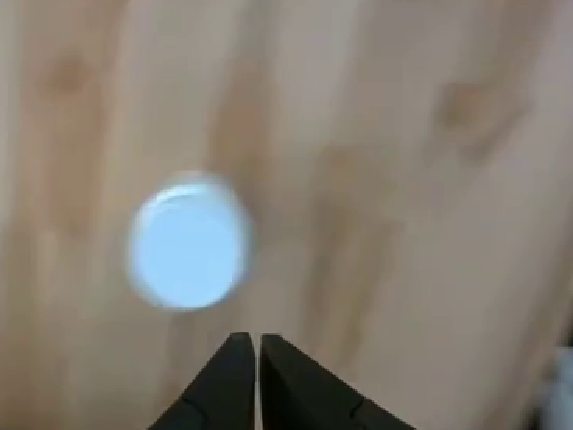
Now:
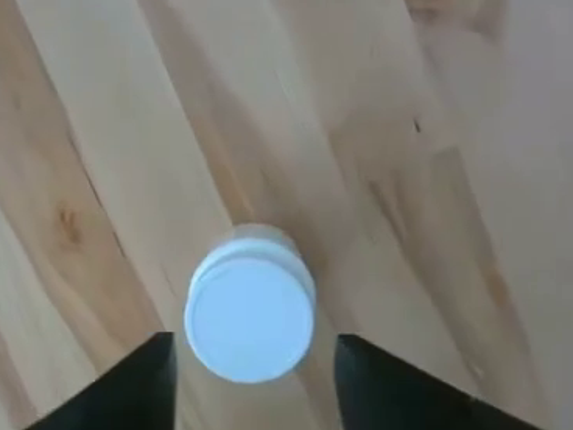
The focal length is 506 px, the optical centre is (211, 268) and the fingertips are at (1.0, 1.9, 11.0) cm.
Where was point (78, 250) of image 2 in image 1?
[66, 97]
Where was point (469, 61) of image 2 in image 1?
[453, 169]
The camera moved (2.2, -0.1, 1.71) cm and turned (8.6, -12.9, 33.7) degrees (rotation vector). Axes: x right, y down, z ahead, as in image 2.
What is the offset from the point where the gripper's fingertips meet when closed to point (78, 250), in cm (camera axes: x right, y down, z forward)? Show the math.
In image 1: (66, 97)
Lens distortion: small
Corrected for the turn = (66, 97) rotated by (-8.6, 12.9, -33.7) degrees = (137, 249)
Disparity in x = 137 - 78 = 59 px
Pixels from centre = 137 - 211 = -74 px
Depth = (focal length * move right - pixels from centre * move ahead) / disparity = (506 * 2.2 - (-74) * 1.71) / 59 = (1113.2 - (-126.54)) / 59 = 1239.74 / 59 = 21.0 cm
Right of the camera = (x - centre x) * depth / focal length = (78 - 211) * 21.0 / 506 = -5.5 cm
Down from the camera = (y - centre y) * depth / focal length = (250 - 268) * 21.0 / 506 = -0.7 cm
From the fingertips = (right, down, depth) - fingertips = (-5.5, -0.7, 21.0) - (1.0, 1.9, 11.0) = (-6.5, -2.6, 10.0) cm
Is that point where the fingertips would close? no
